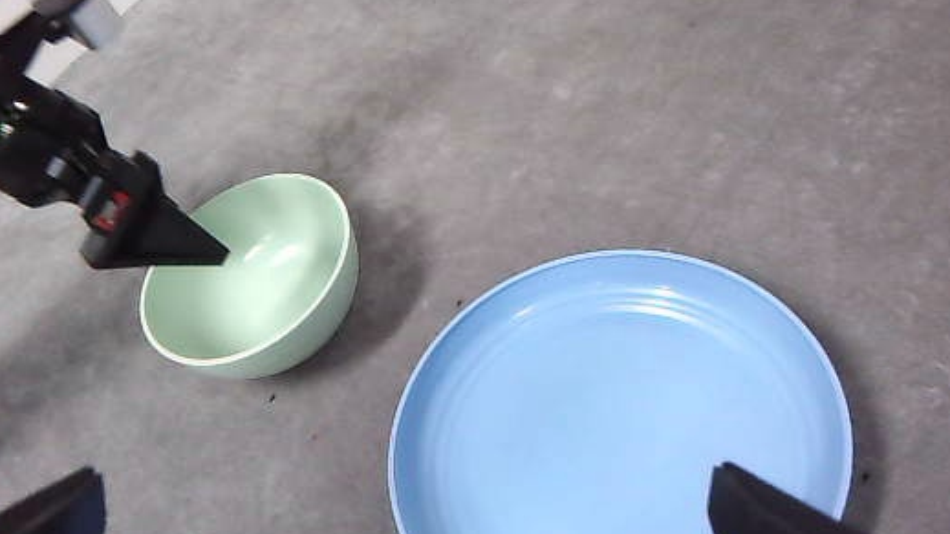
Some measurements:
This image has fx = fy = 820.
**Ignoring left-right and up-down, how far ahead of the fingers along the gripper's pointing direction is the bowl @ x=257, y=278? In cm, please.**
Still 39.1 cm.

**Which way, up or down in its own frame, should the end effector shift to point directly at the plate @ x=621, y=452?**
It's down in the gripper's frame.

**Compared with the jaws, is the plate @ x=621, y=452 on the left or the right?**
Right, that's it.

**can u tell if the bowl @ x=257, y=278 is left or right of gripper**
Easy: left.

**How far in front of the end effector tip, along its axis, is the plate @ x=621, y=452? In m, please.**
I'd say 0.221 m.

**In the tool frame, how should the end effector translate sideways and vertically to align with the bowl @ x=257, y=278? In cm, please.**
The gripper should go 9.5 cm left and 11.0 cm down.

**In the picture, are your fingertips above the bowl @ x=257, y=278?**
No.

